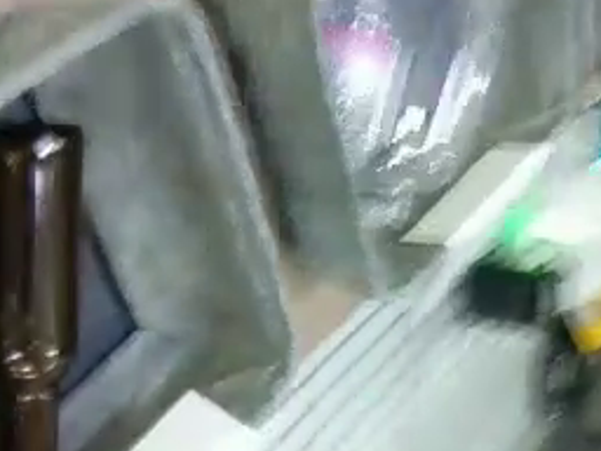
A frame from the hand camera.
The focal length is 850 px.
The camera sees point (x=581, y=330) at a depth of one hundred twelve centimetres.
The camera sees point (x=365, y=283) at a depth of forty-nine centimetres.
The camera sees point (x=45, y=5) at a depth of forty centimetres.
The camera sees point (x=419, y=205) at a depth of sixty-one centimetres.
